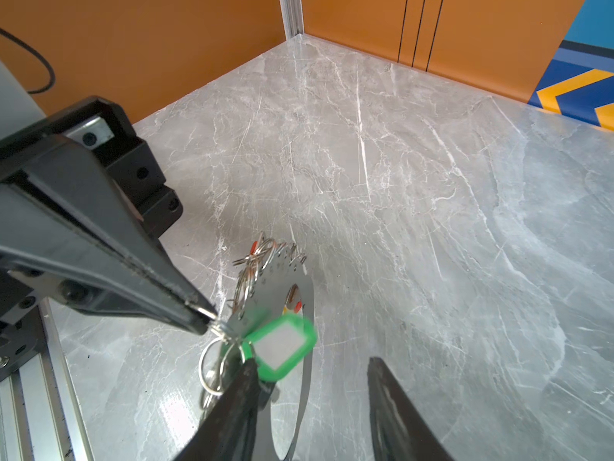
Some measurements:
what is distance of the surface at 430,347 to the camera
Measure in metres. 0.251 m
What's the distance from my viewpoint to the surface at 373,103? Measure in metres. 0.479 m
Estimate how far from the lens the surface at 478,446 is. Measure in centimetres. 21.0 cm
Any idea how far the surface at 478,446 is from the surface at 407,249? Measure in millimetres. 173 mm
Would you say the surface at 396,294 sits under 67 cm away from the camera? yes
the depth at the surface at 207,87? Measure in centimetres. 59.2 cm
